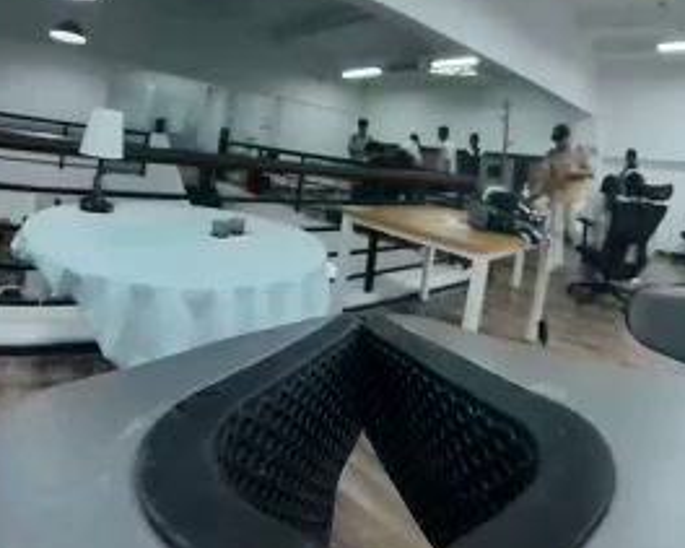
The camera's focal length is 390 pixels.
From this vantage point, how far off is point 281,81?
6.045 m.
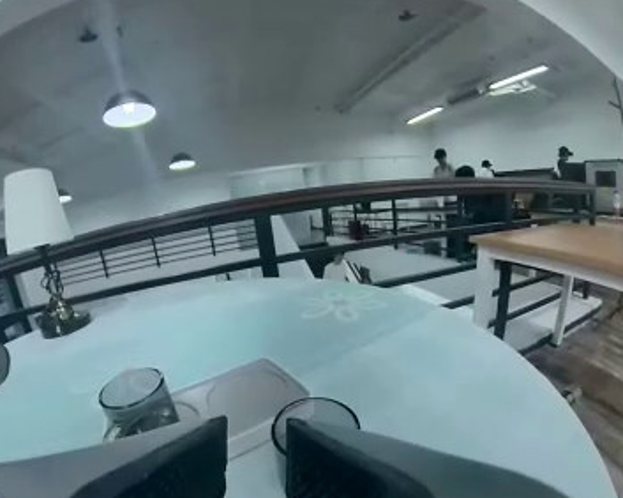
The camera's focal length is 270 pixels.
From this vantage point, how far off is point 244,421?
0.180 m.
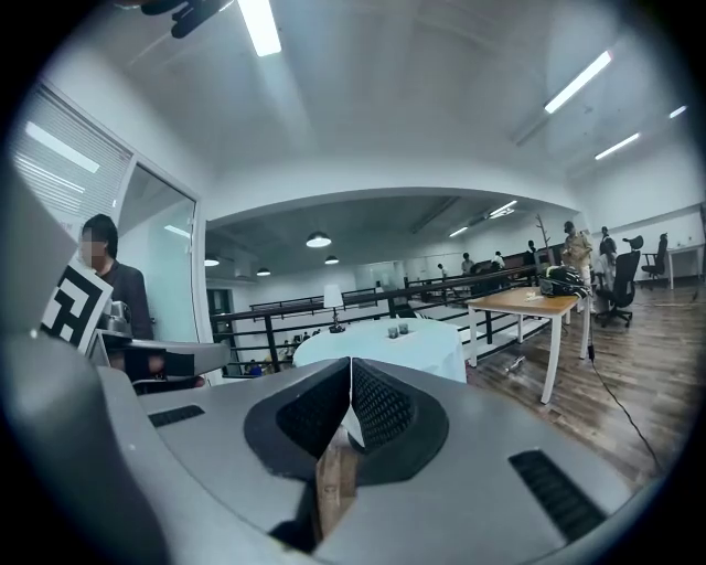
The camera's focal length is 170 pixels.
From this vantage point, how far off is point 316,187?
1.667 m.
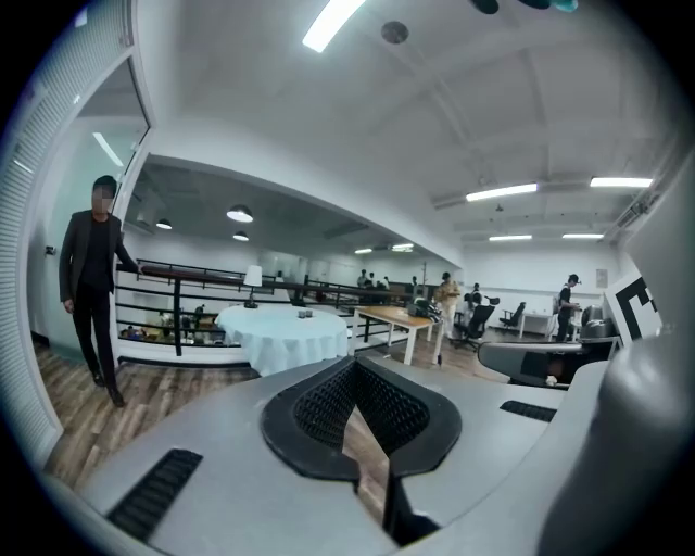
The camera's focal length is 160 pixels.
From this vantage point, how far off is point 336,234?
6.331 m.
